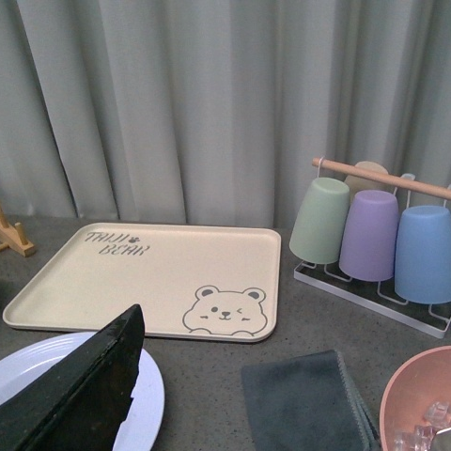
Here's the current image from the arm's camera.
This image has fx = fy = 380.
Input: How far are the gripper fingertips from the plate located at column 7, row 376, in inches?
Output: 17.3
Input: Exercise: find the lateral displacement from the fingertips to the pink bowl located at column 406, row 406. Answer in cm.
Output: 12.6 right
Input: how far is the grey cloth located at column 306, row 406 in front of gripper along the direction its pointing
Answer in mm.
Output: 171
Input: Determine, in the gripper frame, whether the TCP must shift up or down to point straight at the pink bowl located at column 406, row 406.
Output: down
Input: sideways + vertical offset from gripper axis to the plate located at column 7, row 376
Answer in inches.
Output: 11.2 left / 10.8 down
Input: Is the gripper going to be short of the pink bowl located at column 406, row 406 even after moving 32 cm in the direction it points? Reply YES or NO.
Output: NO
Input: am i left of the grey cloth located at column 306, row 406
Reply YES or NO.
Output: YES
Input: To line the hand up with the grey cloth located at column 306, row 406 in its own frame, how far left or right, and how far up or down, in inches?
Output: 1.6 right / 11.3 down
